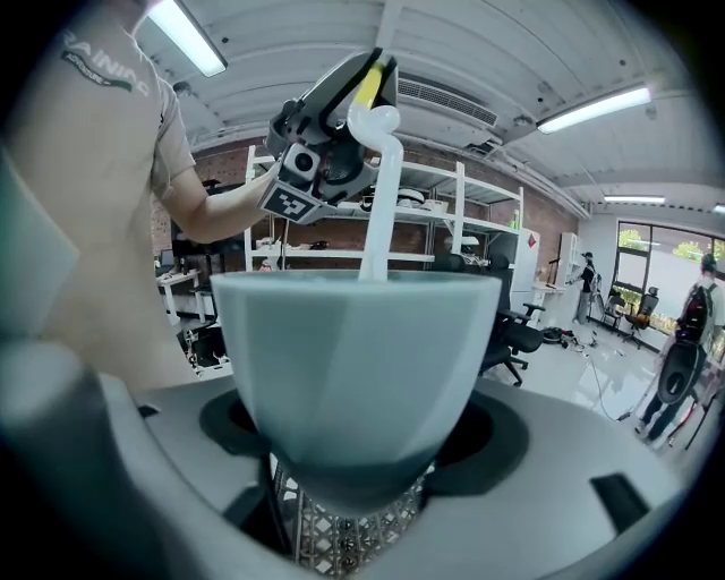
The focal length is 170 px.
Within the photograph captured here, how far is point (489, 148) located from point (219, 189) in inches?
132.68

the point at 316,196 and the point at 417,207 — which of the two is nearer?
the point at 316,196

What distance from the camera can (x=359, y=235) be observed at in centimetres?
205.7

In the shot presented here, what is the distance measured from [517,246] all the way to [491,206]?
815 millimetres

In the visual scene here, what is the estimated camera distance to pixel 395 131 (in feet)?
5.48

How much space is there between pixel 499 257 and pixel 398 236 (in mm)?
1183

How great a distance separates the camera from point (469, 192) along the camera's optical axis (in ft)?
5.75

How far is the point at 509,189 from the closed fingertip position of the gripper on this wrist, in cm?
356.3

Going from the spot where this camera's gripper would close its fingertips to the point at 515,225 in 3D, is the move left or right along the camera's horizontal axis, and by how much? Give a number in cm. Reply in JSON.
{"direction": "right", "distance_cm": 185.3}

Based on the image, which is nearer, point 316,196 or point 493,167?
point 316,196

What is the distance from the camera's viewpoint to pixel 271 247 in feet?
4.77

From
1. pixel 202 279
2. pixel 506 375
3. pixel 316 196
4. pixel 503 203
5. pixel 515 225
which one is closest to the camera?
pixel 316 196

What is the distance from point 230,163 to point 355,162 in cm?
272.2

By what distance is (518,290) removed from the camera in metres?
1.82

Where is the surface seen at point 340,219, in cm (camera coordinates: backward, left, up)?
(-197.9, 25.6, 80.6)

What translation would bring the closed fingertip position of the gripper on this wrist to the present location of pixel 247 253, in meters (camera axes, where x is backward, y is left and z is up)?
(-1.252, 1.020, 0.346)

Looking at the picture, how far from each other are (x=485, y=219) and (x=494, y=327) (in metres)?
1.84

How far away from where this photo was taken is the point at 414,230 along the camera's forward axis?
2.10 meters

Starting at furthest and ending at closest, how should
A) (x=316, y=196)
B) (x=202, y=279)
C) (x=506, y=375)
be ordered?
(x=202, y=279), (x=506, y=375), (x=316, y=196)

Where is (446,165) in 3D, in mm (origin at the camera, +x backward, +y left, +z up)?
(-1923, -1173, 1650)

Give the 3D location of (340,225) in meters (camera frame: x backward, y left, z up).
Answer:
(-2.002, 0.257, 0.727)

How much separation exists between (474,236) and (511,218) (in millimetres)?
964

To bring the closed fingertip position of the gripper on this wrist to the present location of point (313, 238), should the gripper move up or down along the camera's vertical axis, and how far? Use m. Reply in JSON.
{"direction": "up", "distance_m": 0.634}

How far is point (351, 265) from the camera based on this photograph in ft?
7.07

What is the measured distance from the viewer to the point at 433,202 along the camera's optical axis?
1.51 meters

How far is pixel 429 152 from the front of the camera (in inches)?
73.11
